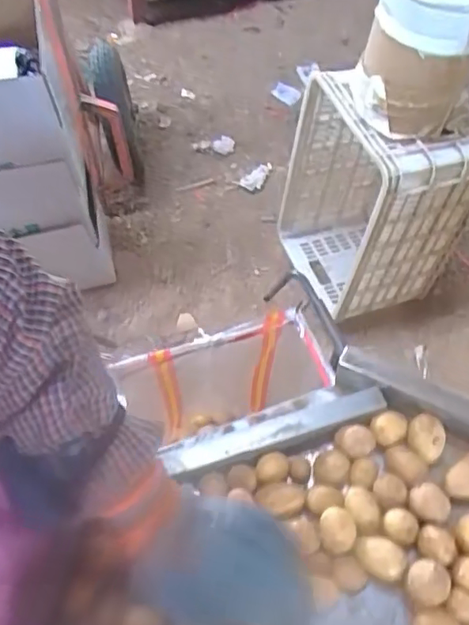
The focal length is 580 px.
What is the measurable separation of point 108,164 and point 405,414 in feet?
4.316

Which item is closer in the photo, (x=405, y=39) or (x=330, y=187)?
(x=405, y=39)

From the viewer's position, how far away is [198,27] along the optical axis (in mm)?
2024

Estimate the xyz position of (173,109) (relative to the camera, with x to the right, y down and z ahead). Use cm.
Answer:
(-19.6, -65.8, 192.8)

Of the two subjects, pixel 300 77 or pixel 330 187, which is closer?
pixel 330 187

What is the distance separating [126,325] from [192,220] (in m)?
0.384

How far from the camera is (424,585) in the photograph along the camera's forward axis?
0.507 meters

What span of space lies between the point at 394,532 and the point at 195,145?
1477 mm

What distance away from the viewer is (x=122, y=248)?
1.644 metres

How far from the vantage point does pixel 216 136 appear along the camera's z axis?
183.1cm

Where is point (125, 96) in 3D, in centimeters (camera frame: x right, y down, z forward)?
(-28.8, -57.2, 157.8)

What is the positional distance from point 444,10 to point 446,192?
0.345 meters

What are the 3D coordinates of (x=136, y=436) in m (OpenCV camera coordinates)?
(-0.078, 0.099, 0.459)

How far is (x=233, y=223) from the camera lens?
168.8cm

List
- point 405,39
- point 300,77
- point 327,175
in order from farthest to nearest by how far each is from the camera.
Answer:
point 300,77
point 327,175
point 405,39

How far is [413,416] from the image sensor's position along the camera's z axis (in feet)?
2.027

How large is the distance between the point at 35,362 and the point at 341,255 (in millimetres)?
1283

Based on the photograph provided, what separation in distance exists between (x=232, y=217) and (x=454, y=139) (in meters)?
0.699

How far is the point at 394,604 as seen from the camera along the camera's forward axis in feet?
1.762

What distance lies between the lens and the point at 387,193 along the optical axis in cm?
114.9

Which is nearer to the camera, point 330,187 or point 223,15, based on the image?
point 330,187

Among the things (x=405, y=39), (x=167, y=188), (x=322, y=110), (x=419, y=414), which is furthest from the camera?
(x=167, y=188)

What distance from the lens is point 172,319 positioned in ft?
5.084
